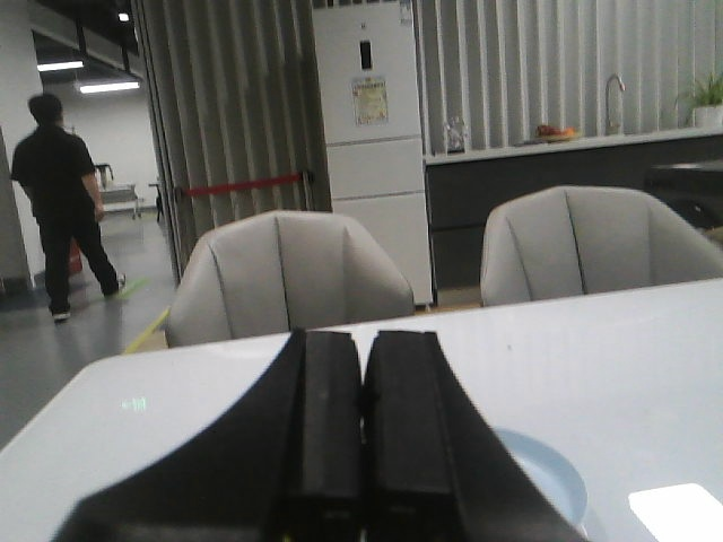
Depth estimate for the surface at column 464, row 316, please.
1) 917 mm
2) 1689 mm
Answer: 1) 917 mm
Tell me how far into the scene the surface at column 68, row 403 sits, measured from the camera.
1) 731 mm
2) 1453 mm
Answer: 1) 731 mm
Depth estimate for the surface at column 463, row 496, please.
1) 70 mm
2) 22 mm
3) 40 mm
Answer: 1) 70 mm
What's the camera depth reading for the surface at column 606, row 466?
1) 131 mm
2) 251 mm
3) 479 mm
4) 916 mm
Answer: 3) 479 mm
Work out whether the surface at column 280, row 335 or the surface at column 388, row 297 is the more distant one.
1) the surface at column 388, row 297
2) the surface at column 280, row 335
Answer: 1) the surface at column 388, row 297
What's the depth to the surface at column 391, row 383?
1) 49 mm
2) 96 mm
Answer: 2) 96 mm
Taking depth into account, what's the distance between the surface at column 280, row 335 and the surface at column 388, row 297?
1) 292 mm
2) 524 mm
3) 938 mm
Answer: 1) 292 mm
